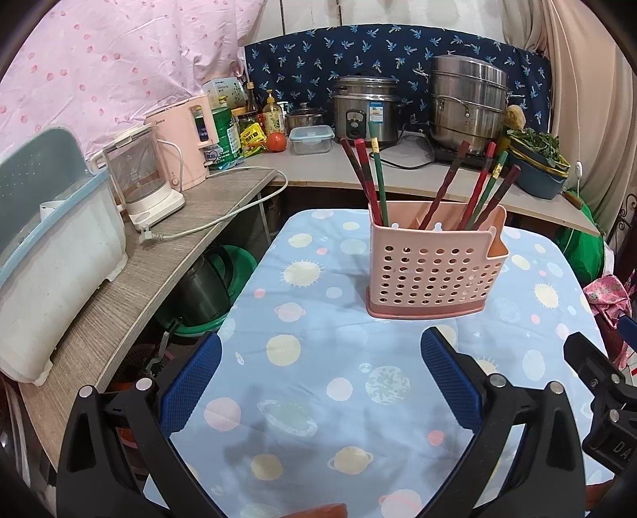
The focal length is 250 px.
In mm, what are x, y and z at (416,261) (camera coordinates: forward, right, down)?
(256, 107, 3)

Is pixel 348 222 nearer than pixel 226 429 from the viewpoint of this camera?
No

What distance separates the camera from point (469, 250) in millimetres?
240

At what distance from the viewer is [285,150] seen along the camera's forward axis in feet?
2.728

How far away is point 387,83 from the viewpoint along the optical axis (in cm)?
65.9

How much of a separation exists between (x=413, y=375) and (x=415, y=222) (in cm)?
19.0

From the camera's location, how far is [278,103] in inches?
37.27

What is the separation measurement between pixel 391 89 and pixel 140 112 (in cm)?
83.1

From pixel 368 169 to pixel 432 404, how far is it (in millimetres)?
258

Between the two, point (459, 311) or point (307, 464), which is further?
point (459, 311)

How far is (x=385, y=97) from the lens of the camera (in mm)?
679

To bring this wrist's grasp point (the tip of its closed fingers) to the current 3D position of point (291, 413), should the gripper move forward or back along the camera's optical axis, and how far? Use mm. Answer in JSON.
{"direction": "forward", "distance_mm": 105}

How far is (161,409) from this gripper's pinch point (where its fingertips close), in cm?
9.2

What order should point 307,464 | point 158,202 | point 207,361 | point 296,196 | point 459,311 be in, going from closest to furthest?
1. point 207,361
2. point 307,464
3. point 459,311
4. point 158,202
5. point 296,196

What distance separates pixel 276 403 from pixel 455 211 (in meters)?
0.320

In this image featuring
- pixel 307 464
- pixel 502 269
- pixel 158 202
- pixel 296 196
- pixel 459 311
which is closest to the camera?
pixel 307 464

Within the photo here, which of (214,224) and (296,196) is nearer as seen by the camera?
(214,224)

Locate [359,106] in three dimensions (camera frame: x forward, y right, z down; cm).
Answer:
(69.5, 13.3, -50.7)

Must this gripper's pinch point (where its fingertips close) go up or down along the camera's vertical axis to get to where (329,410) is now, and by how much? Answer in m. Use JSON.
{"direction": "down", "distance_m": 0.135}

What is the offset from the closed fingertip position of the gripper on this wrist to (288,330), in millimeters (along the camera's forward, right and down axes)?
(194, -42, 65)

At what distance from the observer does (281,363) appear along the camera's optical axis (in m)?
0.287

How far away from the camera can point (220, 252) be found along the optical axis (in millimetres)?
648

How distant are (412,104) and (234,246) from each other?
3.137 ft

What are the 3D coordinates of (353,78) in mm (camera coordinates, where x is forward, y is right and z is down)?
(658, 115, -608)

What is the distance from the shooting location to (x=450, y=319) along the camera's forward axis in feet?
1.001

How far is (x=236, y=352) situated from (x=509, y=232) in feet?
1.966

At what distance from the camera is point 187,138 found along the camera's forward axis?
52.7 centimetres
